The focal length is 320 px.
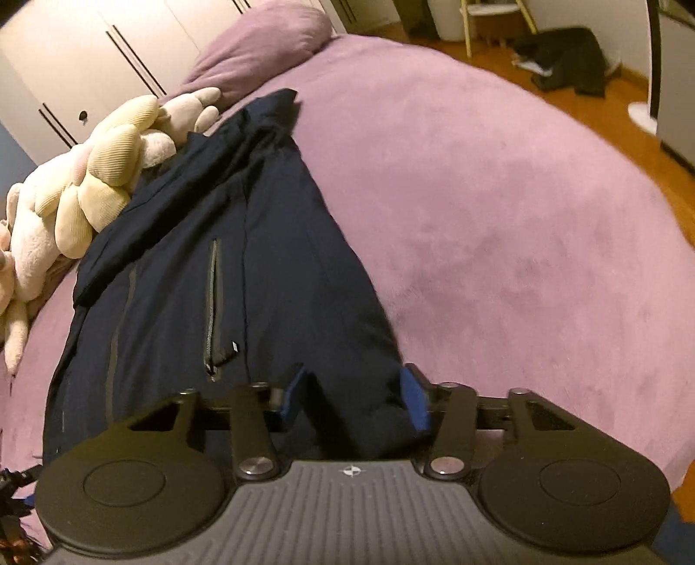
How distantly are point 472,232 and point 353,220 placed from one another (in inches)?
3.70

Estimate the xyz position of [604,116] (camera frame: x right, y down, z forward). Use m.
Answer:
(1.007, -0.709, 0.850)

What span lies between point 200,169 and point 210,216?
10.7cm

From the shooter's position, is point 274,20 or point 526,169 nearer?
point 526,169

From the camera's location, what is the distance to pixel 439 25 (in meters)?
1.579

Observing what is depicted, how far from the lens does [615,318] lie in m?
0.124

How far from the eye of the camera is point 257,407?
8.1 centimetres

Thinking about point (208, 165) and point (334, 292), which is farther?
point (208, 165)

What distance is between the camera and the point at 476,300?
0.549 ft

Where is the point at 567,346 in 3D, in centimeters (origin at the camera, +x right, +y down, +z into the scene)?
(10.4, 2.5, 13.1)

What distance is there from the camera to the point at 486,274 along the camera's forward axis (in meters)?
0.173

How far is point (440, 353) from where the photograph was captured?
0.161 meters

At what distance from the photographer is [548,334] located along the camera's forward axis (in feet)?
0.457

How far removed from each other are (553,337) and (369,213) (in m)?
0.160

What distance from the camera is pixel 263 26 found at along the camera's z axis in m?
0.641

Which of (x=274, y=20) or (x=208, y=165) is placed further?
(x=274, y=20)

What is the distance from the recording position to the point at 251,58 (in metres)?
0.679

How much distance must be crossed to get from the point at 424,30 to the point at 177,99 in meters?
2.121

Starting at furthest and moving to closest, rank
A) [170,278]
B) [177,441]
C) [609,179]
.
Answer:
[170,278] → [609,179] → [177,441]

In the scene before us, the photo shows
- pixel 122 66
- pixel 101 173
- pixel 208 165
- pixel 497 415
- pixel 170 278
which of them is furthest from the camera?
pixel 122 66

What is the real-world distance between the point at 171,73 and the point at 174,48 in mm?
187

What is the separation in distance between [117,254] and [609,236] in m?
0.568

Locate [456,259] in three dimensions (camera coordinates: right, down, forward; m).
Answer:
(0.062, -0.021, 0.187)
